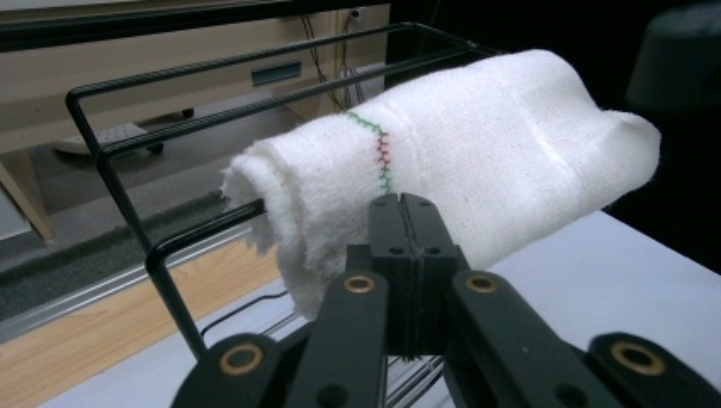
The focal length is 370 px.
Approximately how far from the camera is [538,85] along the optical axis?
139 mm

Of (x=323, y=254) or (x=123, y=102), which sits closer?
(x=323, y=254)

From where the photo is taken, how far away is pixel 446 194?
0.356 ft

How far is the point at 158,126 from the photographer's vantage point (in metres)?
1.77

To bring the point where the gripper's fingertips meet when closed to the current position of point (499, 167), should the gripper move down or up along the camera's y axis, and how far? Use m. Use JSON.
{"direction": "up", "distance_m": 0.019}

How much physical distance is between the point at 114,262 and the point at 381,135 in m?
1.35

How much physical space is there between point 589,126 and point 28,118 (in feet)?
4.50

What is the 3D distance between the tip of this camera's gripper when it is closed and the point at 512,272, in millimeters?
367

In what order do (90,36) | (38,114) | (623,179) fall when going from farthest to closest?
(38,114), (90,36), (623,179)

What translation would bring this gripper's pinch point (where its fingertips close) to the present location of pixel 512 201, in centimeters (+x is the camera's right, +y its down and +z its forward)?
(3.7, -0.8, 0.0)

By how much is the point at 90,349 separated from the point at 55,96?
3.368ft

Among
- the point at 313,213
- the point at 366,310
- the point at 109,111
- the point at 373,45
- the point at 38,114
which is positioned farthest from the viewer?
the point at 373,45

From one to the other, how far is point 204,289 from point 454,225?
371mm

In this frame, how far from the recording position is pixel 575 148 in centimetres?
12.8

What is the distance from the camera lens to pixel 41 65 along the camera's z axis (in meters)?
0.99

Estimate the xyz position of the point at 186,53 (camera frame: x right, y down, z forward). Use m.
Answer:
(-0.567, -0.489, 1.188)

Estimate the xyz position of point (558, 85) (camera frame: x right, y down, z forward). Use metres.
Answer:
(0.077, -0.046, 0.143)

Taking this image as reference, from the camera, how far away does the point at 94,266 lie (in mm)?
1155

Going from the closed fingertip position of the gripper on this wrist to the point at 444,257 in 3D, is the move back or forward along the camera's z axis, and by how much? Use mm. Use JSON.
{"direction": "back", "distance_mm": 40}

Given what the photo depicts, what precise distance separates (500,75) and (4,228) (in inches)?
59.09

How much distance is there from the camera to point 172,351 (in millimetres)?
334

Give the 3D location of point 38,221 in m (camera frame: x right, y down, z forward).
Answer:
(-1.036, 0.056, 1.174)

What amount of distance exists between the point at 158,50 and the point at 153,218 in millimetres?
578

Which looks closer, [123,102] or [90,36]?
[90,36]

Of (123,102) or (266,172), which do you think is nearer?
(266,172)

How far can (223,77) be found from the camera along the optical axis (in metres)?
1.31

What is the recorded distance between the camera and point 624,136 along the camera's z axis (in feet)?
0.46
